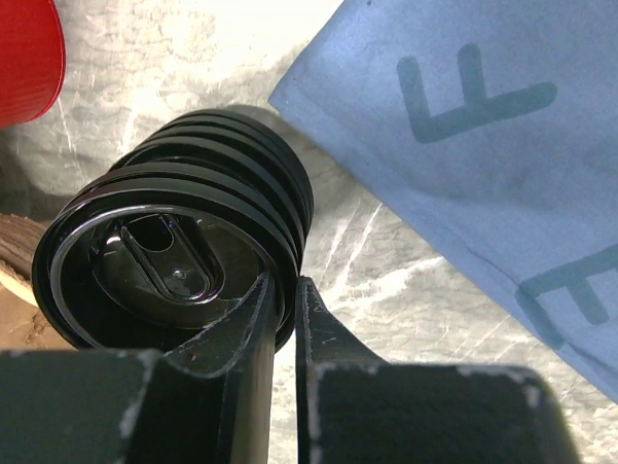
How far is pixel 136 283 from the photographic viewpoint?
0.523 feet

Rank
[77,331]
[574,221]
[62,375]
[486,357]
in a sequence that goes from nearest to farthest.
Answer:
[62,375] < [77,331] < [574,221] < [486,357]

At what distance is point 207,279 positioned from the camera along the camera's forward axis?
15.7cm

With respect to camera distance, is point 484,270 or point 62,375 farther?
point 484,270

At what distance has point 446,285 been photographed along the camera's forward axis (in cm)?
22.1

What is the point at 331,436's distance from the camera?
0.097 feet

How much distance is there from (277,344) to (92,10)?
187mm

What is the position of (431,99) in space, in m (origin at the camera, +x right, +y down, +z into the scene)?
(0.051, -0.055, 0.169)

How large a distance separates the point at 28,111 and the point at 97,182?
4.86 inches

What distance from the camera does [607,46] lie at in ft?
0.493

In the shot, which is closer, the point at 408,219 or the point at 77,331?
the point at 77,331

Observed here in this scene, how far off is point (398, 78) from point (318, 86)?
34mm

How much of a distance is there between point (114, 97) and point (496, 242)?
0.210m

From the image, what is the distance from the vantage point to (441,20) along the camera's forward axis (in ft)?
0.504

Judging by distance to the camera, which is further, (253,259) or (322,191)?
(322,191)

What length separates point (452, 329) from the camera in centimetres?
23.4

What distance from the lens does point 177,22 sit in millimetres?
188

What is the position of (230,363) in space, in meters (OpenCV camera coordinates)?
(-0.014, 0.023, 0.070)

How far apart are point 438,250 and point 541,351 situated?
9.1 centimetres

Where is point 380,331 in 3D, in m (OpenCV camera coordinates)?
(0.044, 0.061, 0.247)

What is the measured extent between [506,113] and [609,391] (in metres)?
0.170

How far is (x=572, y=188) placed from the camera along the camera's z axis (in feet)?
0.581

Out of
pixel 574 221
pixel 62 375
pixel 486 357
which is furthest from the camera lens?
pixel 486 357
